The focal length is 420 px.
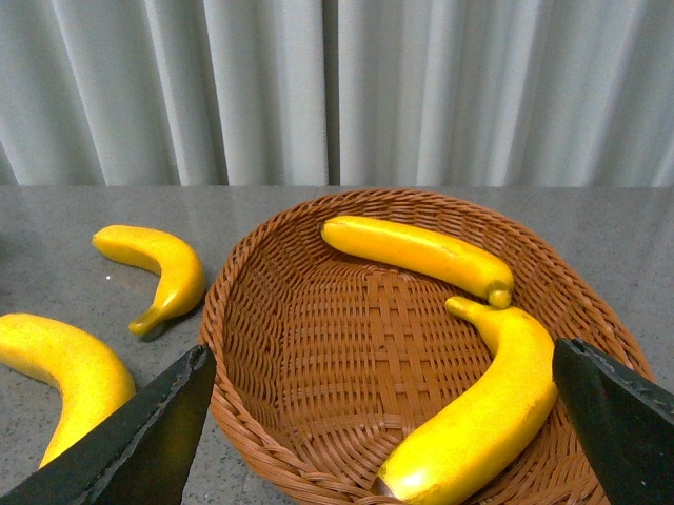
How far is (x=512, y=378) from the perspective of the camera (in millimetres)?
243

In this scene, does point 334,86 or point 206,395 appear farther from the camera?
point 334,86

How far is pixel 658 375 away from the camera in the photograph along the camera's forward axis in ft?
0.998

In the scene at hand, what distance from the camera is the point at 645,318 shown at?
359 millimetres

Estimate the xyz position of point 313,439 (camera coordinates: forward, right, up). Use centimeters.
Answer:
(25.0, -1.5, -10.9)

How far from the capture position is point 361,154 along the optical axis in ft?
2.082

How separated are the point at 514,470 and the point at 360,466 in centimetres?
8.3

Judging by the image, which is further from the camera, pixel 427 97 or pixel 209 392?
pixel 427 97

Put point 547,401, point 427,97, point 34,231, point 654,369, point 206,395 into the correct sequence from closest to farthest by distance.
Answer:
point 206,395, point 547,401, point 654,369, point 34,231, point 427,97

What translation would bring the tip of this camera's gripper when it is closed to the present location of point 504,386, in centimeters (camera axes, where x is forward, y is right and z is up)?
(13.7, 8.7, -5.1)

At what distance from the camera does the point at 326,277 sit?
397mm

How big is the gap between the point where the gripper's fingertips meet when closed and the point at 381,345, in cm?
22.3

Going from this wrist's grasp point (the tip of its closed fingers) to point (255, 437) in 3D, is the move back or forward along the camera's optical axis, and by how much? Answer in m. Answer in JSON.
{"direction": "forward", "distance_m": 0.083}

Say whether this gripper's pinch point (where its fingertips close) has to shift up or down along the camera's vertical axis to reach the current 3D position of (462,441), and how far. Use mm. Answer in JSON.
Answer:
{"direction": "down", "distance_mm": 68}

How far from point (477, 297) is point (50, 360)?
0.323 m

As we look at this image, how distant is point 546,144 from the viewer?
64.0 cm

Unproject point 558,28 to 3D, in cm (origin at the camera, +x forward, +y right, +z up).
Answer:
(55.4, 29.5, 30.6)

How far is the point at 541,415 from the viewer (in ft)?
0.760

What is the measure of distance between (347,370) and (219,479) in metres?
0.106

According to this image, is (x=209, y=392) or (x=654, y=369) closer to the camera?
(x=209, y=392)

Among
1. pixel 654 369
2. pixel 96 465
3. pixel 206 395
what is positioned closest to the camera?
pixel 96 465

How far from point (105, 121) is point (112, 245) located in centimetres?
27.3

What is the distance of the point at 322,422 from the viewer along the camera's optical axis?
0.258 meters

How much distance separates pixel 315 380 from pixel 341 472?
2.73 inches

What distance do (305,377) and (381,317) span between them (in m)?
0.088

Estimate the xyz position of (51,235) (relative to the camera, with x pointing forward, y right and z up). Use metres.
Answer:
(0.511, -0.352, 0.028)

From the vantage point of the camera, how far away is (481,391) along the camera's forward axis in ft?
0.770
